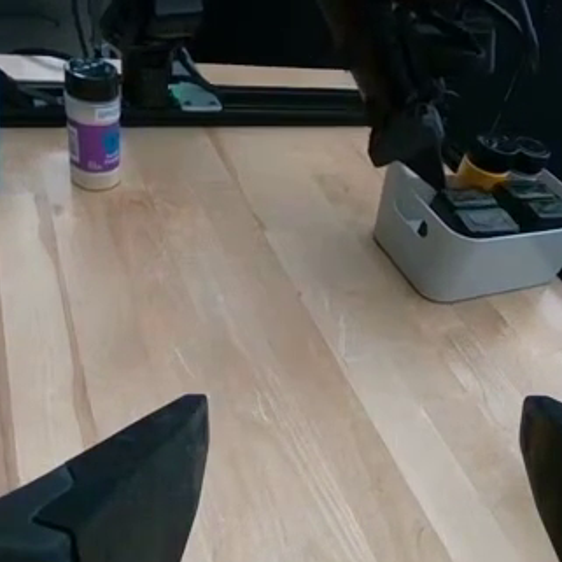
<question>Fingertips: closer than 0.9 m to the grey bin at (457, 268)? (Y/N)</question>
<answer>Y</answer>
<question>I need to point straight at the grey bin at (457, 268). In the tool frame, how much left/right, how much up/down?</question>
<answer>right: 0.118 m; down: 0.081 m</answer>
